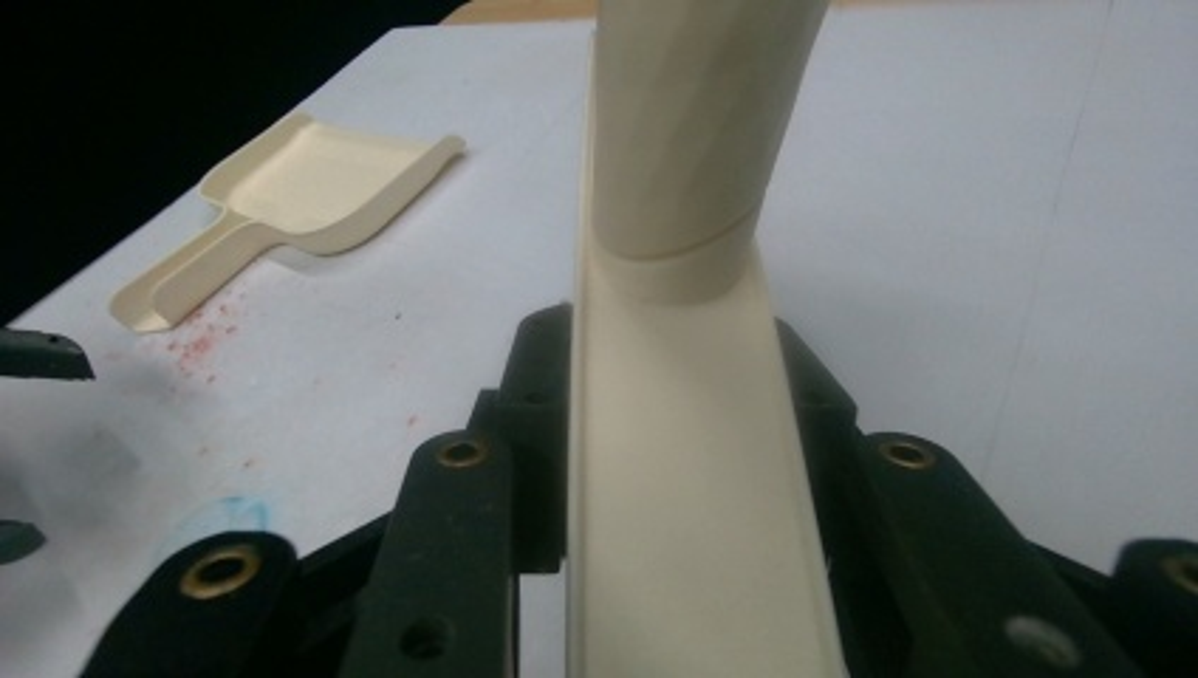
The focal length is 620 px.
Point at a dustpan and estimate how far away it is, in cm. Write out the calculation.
Pixel: (317, 182)
Endpoints: (116, 319), (388, 137)
Apparent span = √((388 − 116)² + (319 − 137)²) = 327 px
Real span ≈ 18.4 cm
Distance from the camera = focal length × real span / apparent span = 620 × 18.4 / 327 = 34.9 cm
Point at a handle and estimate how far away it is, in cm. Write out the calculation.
Pixel: (173, 289)
Endpoints: (127, 323), (256, 222)
Apparent span = √((256 − 127)² + (323 − 222)²) = 164 px
Real span ≈ 8.5 cm
Distance from the camera = focal length × real span / apparent span = 620 × 8.5 / 164 = 32.1 cm
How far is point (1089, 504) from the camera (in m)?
0.148
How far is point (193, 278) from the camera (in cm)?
32.5
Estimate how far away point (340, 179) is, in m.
0.381
